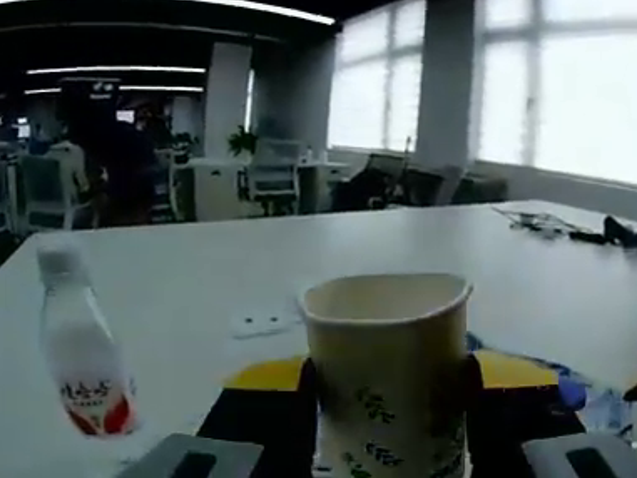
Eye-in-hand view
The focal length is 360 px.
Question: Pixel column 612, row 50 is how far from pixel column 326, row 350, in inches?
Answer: Looks like 104.8 inches.

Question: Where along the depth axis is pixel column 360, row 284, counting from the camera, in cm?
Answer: Estimated at 13.0 centimetres.

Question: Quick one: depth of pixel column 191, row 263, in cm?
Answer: About 64.2 centimetres from the camera.

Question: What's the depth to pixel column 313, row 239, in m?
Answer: Around 0.839 metres.

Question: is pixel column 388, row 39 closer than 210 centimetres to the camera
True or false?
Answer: False

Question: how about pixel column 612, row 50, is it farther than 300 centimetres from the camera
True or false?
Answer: False

